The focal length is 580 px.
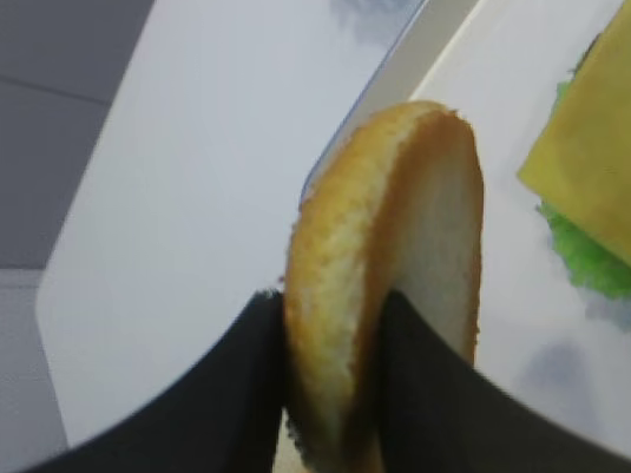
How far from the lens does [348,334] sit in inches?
3.97

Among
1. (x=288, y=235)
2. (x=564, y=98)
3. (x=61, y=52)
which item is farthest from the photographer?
(x=61, y=52)

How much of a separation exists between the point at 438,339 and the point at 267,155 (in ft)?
1.11

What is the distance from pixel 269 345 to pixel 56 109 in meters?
1.10

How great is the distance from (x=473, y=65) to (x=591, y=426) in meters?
0.18

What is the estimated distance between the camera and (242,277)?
1.411ft

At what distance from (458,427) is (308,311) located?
39mm

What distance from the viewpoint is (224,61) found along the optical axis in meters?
0.47

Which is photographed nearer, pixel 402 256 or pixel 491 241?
pixel 402 256

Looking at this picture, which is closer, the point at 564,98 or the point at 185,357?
the point at 564,98

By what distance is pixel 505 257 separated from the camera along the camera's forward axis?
27.6 centimetres

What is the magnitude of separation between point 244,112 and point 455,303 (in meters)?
0.32

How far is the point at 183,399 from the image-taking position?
3.08 inches

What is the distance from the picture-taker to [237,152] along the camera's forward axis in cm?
44.5

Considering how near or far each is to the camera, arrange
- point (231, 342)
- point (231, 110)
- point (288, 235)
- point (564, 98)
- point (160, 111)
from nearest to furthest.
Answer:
point (231, 342) < point (564, 98) < point (288, 235) < point (231, 110) < point (160, 111)

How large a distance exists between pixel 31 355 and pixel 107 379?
719 millimetres

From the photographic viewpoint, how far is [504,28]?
28.7 centimetres

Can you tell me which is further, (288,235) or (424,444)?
(288,235)

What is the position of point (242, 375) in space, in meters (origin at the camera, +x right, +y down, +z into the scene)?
(-0.011, 0.020, 0.084)

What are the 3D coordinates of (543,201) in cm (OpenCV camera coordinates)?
(9.4, -1.5, 23.8)

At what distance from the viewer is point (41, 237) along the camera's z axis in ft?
4.20

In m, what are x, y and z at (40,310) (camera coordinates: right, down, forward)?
(-0.338, 0.091, 0.723)

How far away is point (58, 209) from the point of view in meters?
1.24
